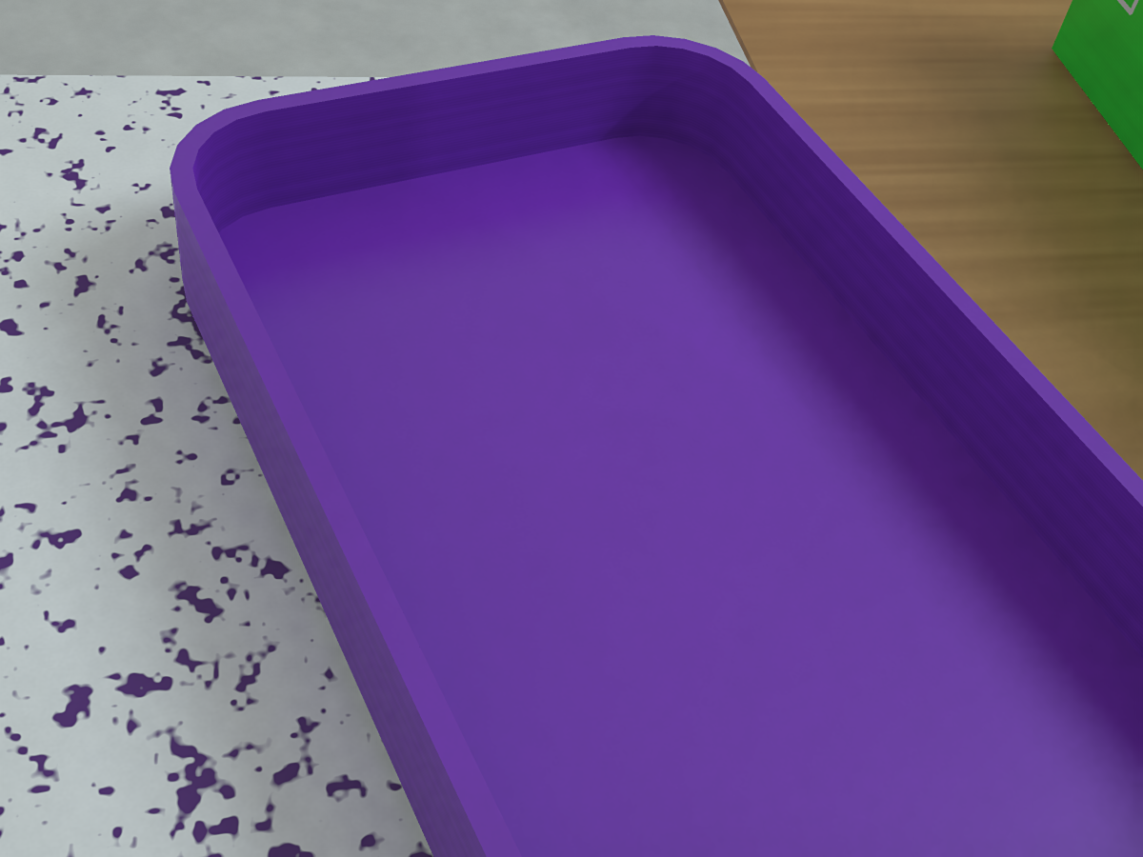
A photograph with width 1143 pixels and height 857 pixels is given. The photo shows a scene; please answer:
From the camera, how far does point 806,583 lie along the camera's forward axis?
234mm

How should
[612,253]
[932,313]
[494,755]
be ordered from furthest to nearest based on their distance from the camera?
1. [612,253]
2. [932,313]
3. [494,755]

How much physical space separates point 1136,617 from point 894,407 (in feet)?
0.194

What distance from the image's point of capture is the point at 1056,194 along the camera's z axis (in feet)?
1.063

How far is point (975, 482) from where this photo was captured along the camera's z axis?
0.255m

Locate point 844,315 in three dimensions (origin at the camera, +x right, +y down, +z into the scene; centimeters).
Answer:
(5.5, -2.3, 28.1)

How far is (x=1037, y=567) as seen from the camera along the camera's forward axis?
243 mm

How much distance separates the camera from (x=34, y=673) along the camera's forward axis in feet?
0.691

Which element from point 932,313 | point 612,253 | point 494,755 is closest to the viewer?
point 494,755

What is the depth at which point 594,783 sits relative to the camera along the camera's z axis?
204mm

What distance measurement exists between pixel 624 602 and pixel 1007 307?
0.396ft

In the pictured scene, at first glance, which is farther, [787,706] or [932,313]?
[932,313]

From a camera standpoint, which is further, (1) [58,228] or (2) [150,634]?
(1) [58,228]

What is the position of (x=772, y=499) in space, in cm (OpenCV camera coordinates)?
(3.6, 1.3, 24.6)

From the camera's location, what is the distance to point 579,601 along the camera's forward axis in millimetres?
226

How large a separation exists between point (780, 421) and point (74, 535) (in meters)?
0.126

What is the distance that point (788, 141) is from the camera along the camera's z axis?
0.285 metres

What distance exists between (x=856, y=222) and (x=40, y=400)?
6.16 inches

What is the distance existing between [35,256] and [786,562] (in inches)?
6.16

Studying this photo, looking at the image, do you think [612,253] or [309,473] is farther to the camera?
[612,253]

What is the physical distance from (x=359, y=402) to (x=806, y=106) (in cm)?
14.8

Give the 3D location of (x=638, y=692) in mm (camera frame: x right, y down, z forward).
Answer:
(10, 41, 216)

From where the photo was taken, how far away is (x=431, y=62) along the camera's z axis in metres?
1.417
